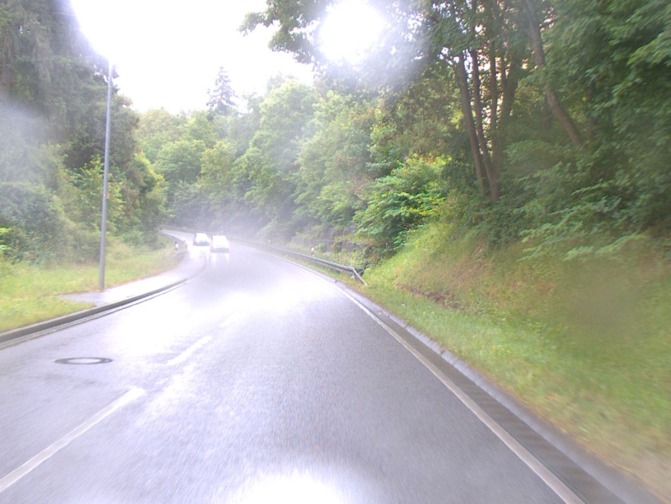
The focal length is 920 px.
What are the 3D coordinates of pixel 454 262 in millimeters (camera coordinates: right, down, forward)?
(3987, 333, 30822)

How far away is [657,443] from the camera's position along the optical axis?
6813 mm

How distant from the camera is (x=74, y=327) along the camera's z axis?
675 inches

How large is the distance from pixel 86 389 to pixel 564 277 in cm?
1409

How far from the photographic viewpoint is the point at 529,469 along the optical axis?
260 inches

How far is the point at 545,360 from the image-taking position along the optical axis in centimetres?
1101

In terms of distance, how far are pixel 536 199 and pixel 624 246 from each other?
4656mm

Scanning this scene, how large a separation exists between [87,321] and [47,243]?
2529 cm

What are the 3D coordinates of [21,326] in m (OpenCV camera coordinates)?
(-5.47, 1.23, 15.95)

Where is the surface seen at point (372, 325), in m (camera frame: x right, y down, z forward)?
(0.74, 1.42, 18.68)

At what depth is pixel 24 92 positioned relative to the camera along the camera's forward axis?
43.5 meters

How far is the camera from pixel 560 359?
1082 centimetres

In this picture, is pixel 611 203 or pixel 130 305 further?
pixel 130 305

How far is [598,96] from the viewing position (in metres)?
18.7

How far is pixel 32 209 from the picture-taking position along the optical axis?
42894 millimetres

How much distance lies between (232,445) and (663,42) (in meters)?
11.0

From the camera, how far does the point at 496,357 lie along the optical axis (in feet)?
38.1

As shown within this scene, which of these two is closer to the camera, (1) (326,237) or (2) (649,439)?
(2) (649,439)

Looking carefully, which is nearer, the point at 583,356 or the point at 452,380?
the point at 452,380

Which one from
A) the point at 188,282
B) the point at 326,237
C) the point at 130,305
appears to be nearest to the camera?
the point at 130,305

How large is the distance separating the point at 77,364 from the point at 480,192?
19667 mm

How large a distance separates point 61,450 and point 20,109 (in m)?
46.3

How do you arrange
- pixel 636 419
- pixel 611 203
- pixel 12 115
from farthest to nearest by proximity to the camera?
pixel 12 115
pixel 611 203
pixel 636 419
